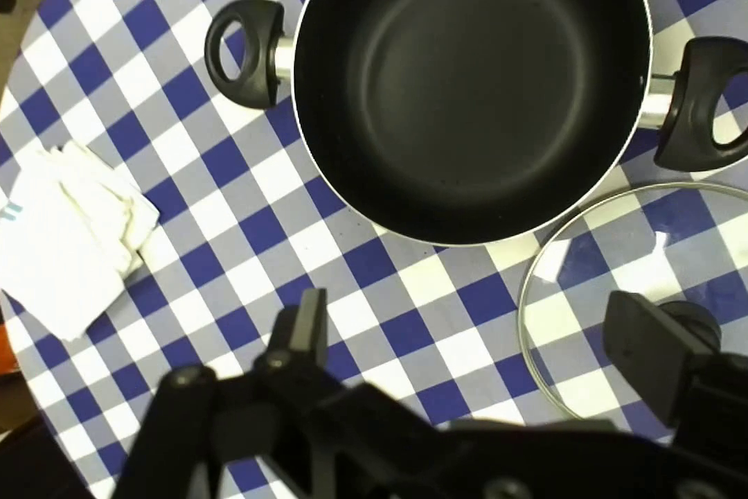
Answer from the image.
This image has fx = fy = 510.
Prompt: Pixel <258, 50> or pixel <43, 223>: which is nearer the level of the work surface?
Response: Pixel <43, 223>

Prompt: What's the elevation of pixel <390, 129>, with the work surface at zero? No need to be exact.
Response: Approx. 0 millimetres

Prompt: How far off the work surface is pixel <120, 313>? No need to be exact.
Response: Approx. 0 millimetres

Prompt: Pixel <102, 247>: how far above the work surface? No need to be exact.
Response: Approx. 29 millimetres

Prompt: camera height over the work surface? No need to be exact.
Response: Approx. 486 millimetres

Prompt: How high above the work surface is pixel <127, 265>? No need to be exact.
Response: Approx. 27 millimetres

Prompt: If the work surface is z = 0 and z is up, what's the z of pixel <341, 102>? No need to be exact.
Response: Approx. 21 millimetres

